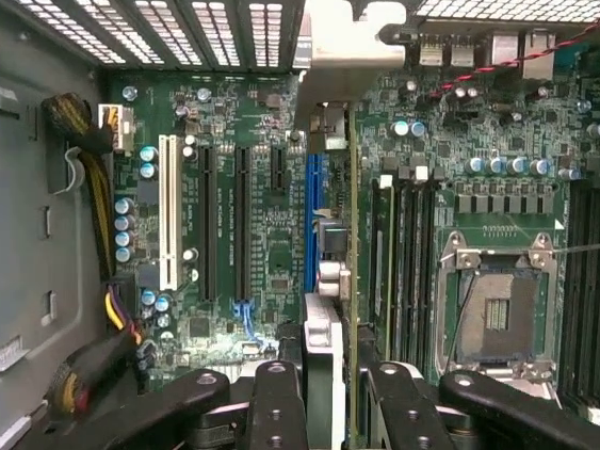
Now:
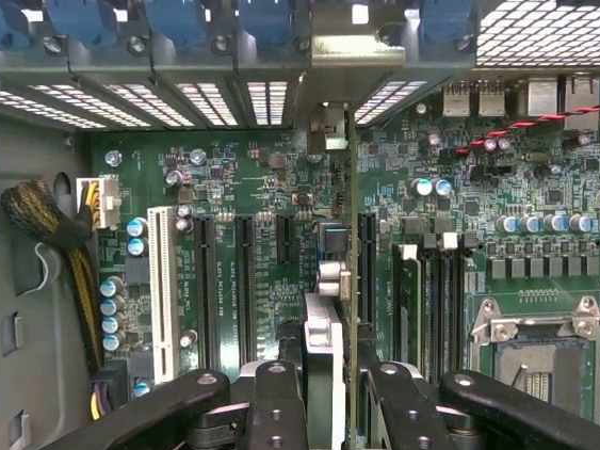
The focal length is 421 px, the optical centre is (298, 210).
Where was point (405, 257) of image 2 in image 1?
[382, 186]
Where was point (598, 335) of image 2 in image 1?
[551, 267]
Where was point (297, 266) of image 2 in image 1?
[288, 195]
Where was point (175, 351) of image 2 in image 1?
[178, 265]
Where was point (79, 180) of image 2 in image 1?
[101, 106]
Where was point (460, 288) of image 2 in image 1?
[431, 220]
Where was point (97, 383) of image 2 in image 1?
[111, 284]
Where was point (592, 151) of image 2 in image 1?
[551, 105]
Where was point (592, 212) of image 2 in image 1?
[549, 159]
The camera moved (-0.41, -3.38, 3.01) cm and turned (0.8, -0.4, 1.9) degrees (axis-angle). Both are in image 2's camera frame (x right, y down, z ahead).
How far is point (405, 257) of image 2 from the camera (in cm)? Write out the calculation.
Same point in image 1: (382, 186)
Lens distortion: small
Corrected for the turn = (382, 186) rotated by (-0.8, 0.4, -1.9) degrees = (384, 189)
Shift in y = 189 - 257 = -68 px
Pixels from centre = 189 - 210 = -21 px
Depth = (focal length * move down - pixels from centre * move ahead) / shift = (421 * (-3.38) - (-21) * 3.01) / (-68) = (-1422.98 - (-63.21)) / (-68) = -1359.77 / (-68) = 20.0 cm
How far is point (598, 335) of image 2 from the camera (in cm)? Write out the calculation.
Same point in image 1: (551, 267)
Lens distortion: small
Corrected for the turn = (551, 267) rotated by (-0.8, 0.4, -1.9) degrees = (557, 265)
Shift in y = 265 - 335 = -70 px
Pixels from centre = 265 - 210 = 55 px
Depth = (focal length * move down - pixels from centre * move ahead) / shift = (421 * (-3.38) - 55 * 3.01) / (-70) = (-1422.98 - 165.55) / (-70) = -1588.53 / (-70) = 22.7 cm
